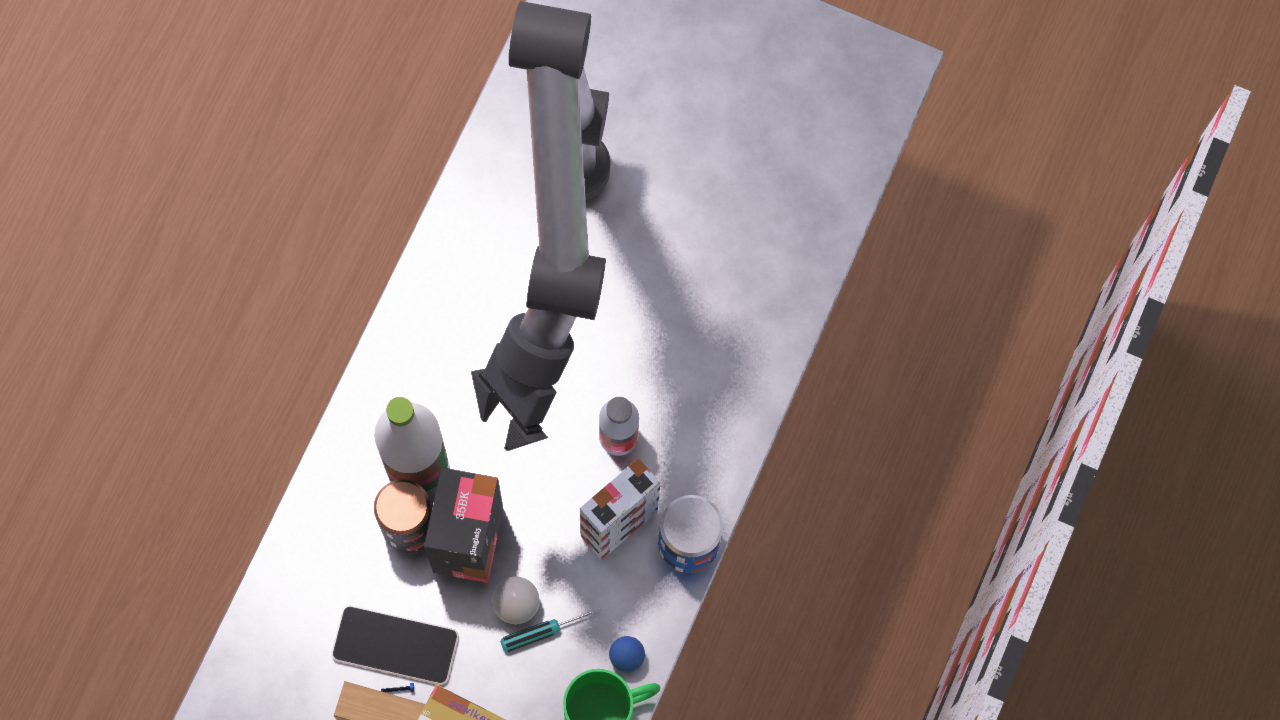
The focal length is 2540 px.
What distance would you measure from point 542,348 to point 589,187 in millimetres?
561

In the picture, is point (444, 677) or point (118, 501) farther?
point (118, 501)

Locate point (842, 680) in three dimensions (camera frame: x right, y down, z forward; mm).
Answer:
(292, 463, 3665)

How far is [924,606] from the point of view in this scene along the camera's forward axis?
12.124 ft

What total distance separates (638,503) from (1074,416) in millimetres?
666

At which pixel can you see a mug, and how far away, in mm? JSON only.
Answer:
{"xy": [603, 696], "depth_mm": 3014}

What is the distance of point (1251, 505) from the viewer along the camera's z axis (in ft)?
12.277

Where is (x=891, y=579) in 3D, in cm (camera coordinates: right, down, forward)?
(36.7, 32.0, 370.5)

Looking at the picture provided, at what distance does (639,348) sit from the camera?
123.27 inches

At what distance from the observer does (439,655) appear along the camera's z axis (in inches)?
118.88

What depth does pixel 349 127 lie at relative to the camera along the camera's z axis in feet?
12.716

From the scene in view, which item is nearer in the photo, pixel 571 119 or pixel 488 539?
pixel 571 119

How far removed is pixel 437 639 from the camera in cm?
302.5

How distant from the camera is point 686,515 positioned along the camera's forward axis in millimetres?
2965

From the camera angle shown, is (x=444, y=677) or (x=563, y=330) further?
(x=444, y=677)

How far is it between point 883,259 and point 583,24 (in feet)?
4.668

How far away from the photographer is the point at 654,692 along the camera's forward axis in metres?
2.968

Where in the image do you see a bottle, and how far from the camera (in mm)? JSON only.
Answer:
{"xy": [618, 426], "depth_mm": 2984}

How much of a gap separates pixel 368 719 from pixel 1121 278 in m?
1.233
